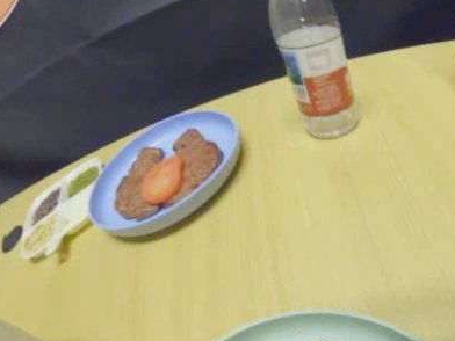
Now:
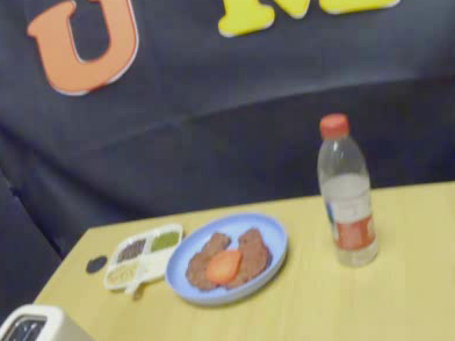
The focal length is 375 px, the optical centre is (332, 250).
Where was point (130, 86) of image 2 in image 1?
[16, 30]
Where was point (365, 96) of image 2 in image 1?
out of view
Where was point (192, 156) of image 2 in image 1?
[98, 82]
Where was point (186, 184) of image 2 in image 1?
[97, 118]
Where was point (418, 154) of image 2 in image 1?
[361, 31]
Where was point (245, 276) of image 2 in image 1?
[193, 182]
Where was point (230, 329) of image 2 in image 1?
[193, 253]
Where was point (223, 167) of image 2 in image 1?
[136, 86]
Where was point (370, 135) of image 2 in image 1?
hidden
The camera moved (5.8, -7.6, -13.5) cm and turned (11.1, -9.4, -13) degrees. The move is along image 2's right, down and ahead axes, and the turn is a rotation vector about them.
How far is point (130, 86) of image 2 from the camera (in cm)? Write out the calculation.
In image 1: (16, 30)
Lens distortion: too large to triangulate
Estimated depth ~ 66.3 cm
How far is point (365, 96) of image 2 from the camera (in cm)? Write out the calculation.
In image 1: out of view, so can't triangulate
Estimated depth ~ 68.4 cm
